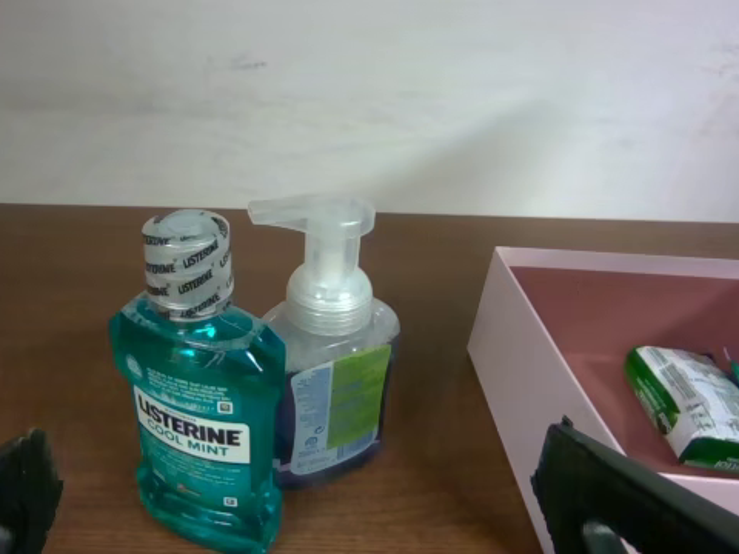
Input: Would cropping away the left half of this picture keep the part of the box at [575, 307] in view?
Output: Yes
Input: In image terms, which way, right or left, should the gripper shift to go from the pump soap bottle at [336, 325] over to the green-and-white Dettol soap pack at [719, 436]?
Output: Right
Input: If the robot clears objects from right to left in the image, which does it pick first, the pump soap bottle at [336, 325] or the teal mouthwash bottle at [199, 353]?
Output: The pump soap bottle
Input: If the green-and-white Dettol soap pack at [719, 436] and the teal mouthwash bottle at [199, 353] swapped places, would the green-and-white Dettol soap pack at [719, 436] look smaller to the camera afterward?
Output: No
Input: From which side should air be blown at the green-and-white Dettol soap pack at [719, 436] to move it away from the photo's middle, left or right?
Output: Left
